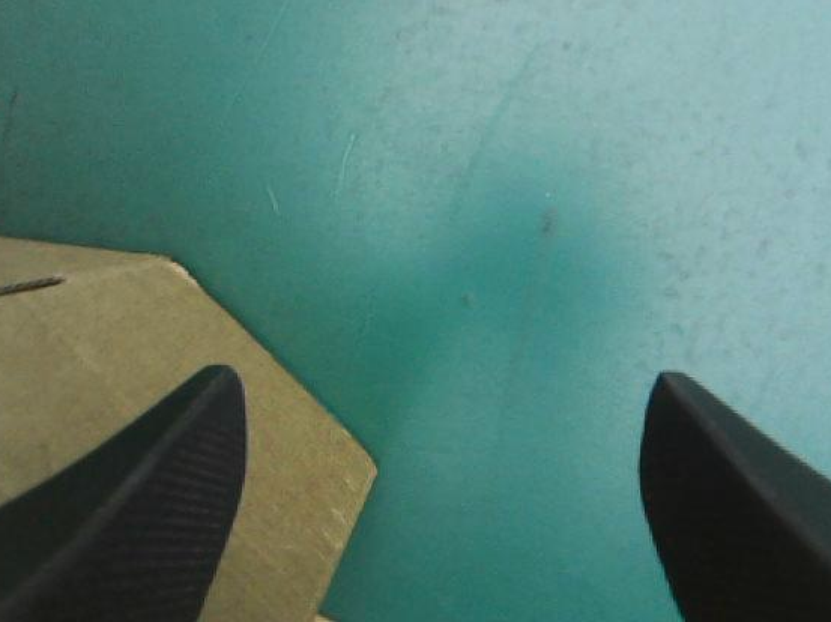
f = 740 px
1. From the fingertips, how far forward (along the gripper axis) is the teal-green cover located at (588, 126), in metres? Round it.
0.13 metres
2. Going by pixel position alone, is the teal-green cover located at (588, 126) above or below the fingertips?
above
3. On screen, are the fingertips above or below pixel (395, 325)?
below
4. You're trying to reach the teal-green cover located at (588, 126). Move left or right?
right
